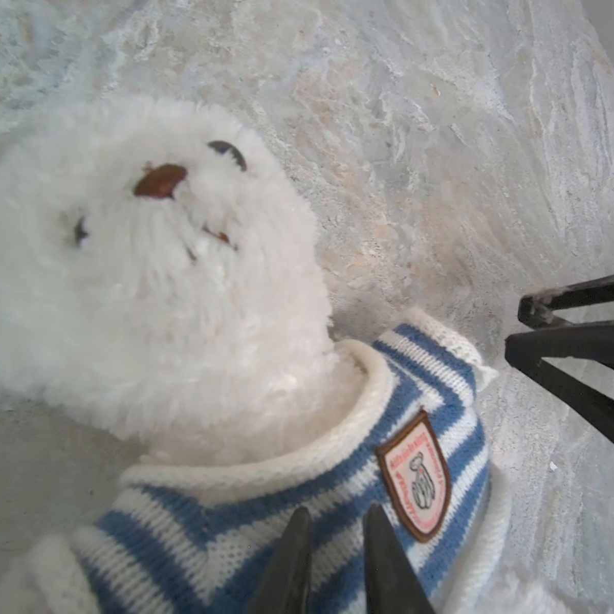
Check the distance from my fingertips to the blue-and-white striped sweater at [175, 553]. (Unit: centimeters) Digits only.
=> 4.0
Which way and how far, horizontally and vertically, to line the fingers up with the teddy bear? (Unit: centimeters) Digits only. Use signs: + is left and up.
=> +5.6, +5.1
Need depth of the teddy bear from the camera. (Unit: centimeters) Digits only.
=> 9.7
